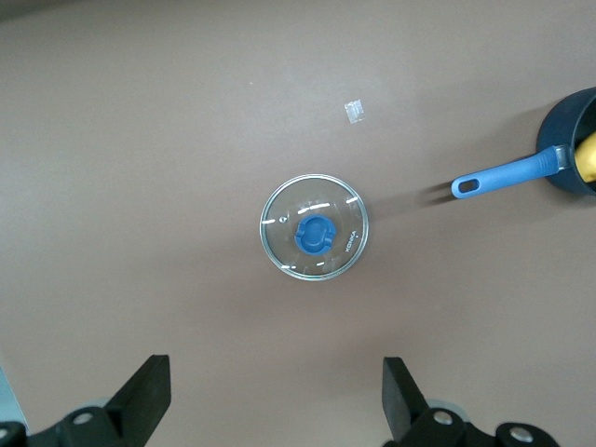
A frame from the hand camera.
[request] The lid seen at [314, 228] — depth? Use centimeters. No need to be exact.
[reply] about 52 cm
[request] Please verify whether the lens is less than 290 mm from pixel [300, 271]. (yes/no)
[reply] no
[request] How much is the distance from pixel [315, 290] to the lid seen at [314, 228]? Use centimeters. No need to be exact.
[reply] about 13 cm
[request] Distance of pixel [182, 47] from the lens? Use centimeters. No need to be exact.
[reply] about 52 cm
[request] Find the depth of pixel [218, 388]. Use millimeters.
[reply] about 621 mm
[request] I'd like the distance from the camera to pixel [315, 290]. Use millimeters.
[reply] about 591 mm
